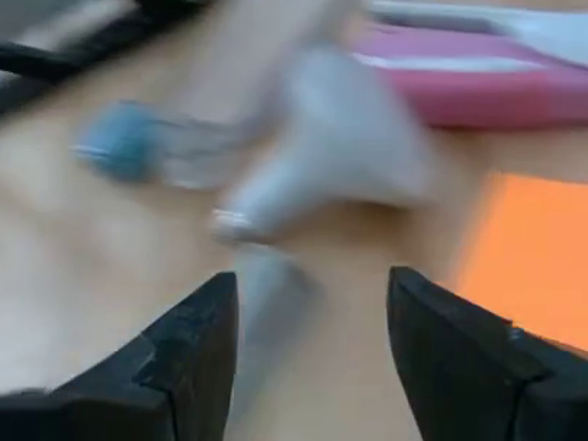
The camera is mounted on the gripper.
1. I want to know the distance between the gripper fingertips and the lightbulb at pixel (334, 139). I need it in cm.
11.6
